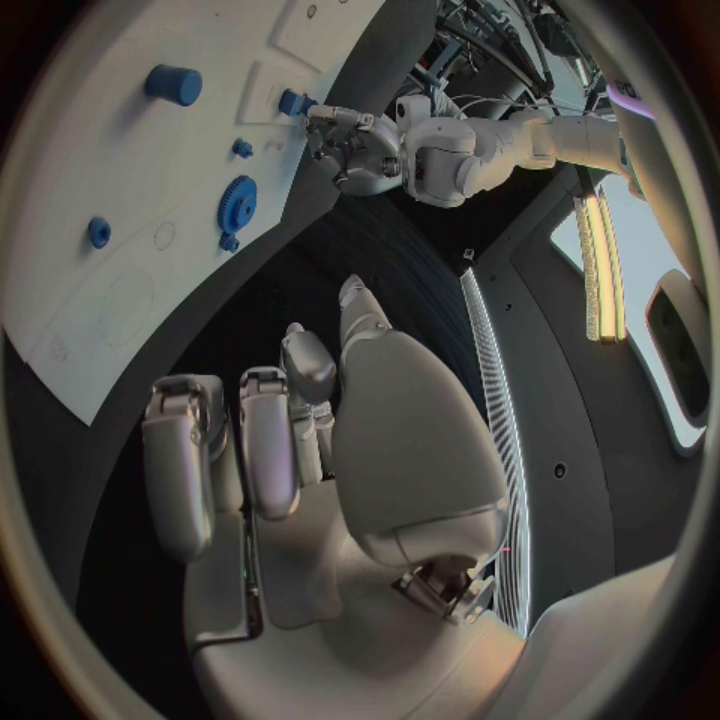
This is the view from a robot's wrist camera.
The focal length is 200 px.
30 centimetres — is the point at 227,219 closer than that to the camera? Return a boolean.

True

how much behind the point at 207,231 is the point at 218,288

10.1 centimetres.

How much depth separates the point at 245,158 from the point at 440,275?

198.3 centimetres.

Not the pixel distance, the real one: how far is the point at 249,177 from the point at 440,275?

231.4 centimetres.

